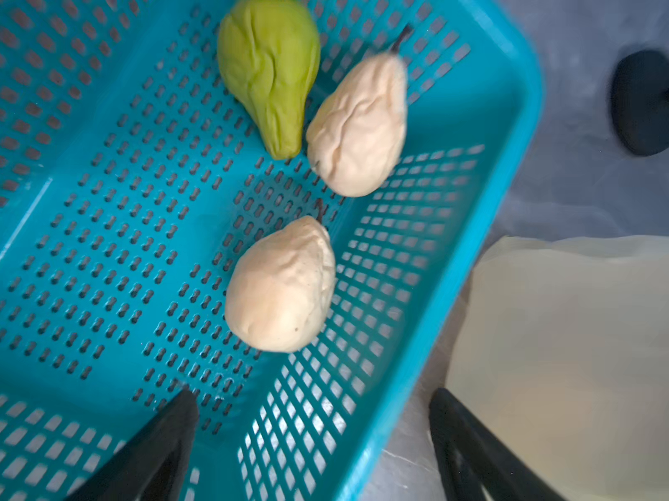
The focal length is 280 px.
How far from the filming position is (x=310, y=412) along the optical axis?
18.0 centimetres

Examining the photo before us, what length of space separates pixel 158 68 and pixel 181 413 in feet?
0.69

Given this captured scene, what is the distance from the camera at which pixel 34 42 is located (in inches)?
4.99

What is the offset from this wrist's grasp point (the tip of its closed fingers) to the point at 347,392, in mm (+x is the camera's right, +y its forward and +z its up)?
(13, 66, -27)

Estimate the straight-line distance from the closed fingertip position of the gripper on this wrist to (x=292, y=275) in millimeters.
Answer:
76

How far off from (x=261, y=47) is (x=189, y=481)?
10.53 inches

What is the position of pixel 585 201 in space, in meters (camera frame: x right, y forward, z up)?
(0.291, 0.348, 0.054)

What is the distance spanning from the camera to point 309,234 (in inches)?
7.08

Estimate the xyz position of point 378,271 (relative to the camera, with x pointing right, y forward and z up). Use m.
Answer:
(0.029, 0.193, -0.013)

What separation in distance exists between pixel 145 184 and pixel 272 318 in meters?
0.13

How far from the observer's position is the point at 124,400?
7.51 inches

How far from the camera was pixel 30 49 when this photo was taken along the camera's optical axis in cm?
12.7

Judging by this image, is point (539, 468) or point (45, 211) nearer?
point (45, 211)

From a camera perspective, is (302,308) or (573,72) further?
(573,72)

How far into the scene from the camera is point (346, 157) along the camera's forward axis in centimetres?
18.1

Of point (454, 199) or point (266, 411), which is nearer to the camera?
point (454, 199)

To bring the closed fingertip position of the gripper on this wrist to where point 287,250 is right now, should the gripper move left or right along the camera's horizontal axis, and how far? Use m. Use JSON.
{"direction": "left", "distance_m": 0.022}

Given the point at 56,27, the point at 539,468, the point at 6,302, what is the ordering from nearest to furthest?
the point at 56,27 → the point at 6,302 → the point at 539,468

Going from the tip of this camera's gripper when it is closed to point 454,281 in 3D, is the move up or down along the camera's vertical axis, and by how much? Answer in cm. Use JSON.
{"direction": "up", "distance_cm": 3.4}

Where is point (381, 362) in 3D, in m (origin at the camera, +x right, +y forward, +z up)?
(0.025, 0.155, -0.057)

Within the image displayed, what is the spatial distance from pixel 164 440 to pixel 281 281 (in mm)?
94

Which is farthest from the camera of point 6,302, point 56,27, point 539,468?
point 539,468

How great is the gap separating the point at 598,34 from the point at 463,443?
1.554ft

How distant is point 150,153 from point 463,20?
209mm

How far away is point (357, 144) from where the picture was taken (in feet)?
0.58

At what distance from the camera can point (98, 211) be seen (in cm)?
18.1

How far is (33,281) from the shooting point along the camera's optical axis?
17.0 cm
